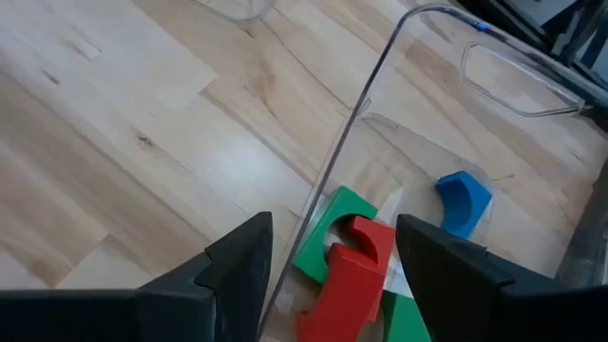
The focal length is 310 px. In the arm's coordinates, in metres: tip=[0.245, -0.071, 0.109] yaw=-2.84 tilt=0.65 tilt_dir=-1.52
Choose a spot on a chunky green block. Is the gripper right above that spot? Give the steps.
Chunky green block: at (345, 204)
Where the gripper would land: (294, 240)
Offset right in the picture ≈ 0.029 m
Offset up in the picture ≈ 0.022 m
Picture right, in the arm's axes = (cos(yaw), sin(yaw)) = (cos(-2.84), sin(-2.84)) = (-0.955, -0.297)
Picture up, in the arm's axes = (-sin(yaw), cos(yaw)) = (0.297, -0.955)
Move = offset right · picture right + offset up · picture up = 0.029 · (-0.955, -0.297) + 0.022 · (0.297, -0.955) = (-0.021, -0.030) m
Target = tip + move = (0.245, -0.071) + (-0.021, -0.030) = (0.224, -0.101) m
Length of the move = √((-0.021)² + (-0.030)²) = 0.037 m
Lined up (within 0.02 m)? 0.037 ≥ 0.02, so no
